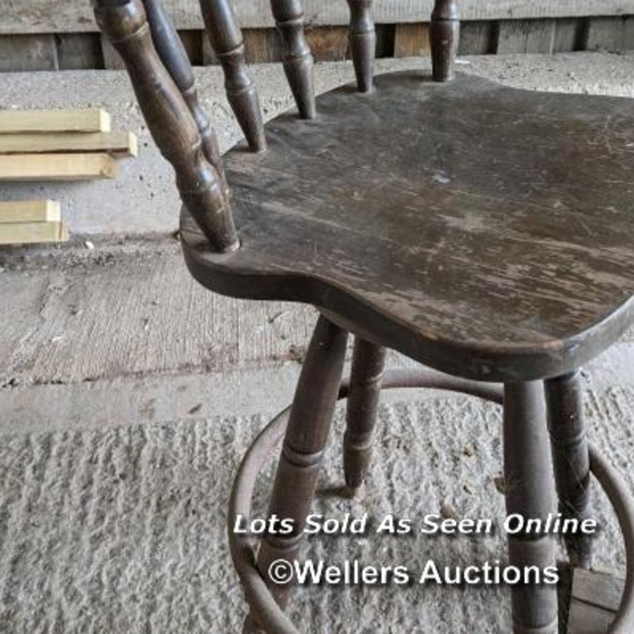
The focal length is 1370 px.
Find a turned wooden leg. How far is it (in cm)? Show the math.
Position in the image: (302, 444)
Edge pixels: (277, 601), (331, 324)
Size in pixels = sqrt((331 - 277)**2 + (601 - 324)**2) = 282 px
True size ~ 28.0 cm
Depth = focal length * true size / size in pixels = 1370 * 28.0 / 282 = 136.0 cm
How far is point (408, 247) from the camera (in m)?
1.225
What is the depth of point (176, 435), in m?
1.751
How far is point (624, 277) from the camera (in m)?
1.173
